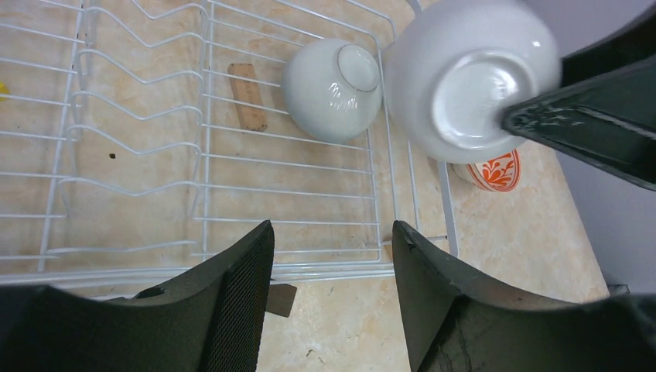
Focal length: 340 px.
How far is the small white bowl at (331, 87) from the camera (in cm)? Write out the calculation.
True size ≈ 10.5 cm
Edge pixels: (322, 140), (340, 40)
Apparent size = sqrt((340 - 322)^2 + (140 - 40)^2) = 102 px
Distance = focal length * true size / apparent size = 340 * 10.5 / 102 = 35.0 cm
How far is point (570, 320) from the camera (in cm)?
4.2
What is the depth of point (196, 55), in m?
0.356
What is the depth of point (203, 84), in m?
0.348
